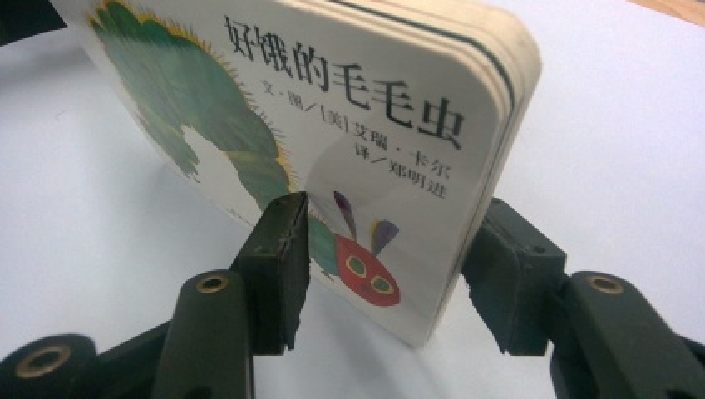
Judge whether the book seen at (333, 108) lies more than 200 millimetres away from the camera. no
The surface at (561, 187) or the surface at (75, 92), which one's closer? surface at (561, 187)
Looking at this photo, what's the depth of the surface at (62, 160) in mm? 223
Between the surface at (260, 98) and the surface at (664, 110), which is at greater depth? surface at (664, 110)
